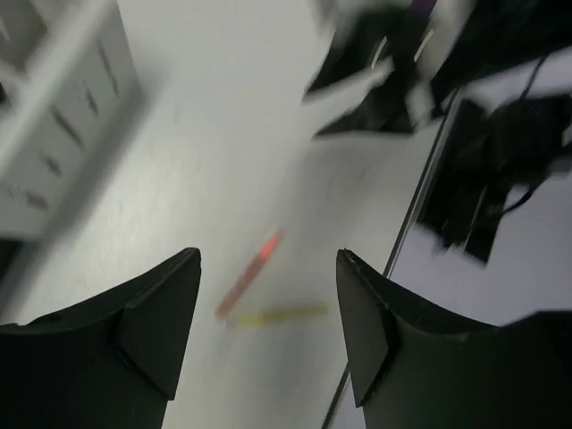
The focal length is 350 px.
<question>Given 90 cm, is the spot at <311, 108> nearer the camera than that?</question>
<answer>yes</answer>
<question>Distance of the spot at <174, 413> from the lens? A rough figure will do.</question>
<answer>34 cm</answer>
<question>What distance is the spot at <22, 246> from the camera at? A rough figure will do.</question>
<answer>32 cm</answer>
<question>Between the spot at <302, 46> and the spot at <546, 141>, which is nearer the lens?</question>
<answer>the spot at <546, 141></answer>
<question>Depth reading at the spot at <291, 154>? A rough figure will do.</question>
<answer>39 cm</answer>
<question>Work out how far the spot at <291, 154> is from the spot at <22, 246>. A rough figure will do.</question>
<answer>28 cm</answer>
<question>The spot at <132, 154> — depth? A rough figure will do.</question>
<answer>35 cm</answer>
